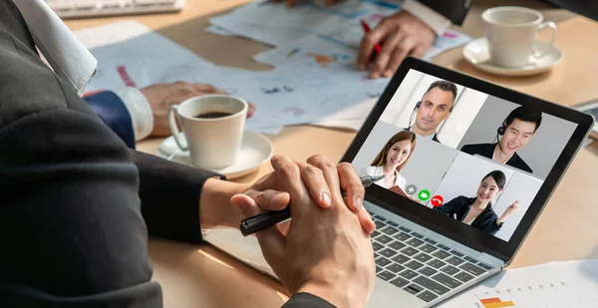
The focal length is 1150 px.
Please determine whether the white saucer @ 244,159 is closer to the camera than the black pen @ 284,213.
no

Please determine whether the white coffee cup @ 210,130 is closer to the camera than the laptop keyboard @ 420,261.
no

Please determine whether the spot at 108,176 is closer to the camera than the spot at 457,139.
yes

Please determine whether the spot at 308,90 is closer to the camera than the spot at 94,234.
no

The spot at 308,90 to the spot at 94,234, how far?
~67.9 cm

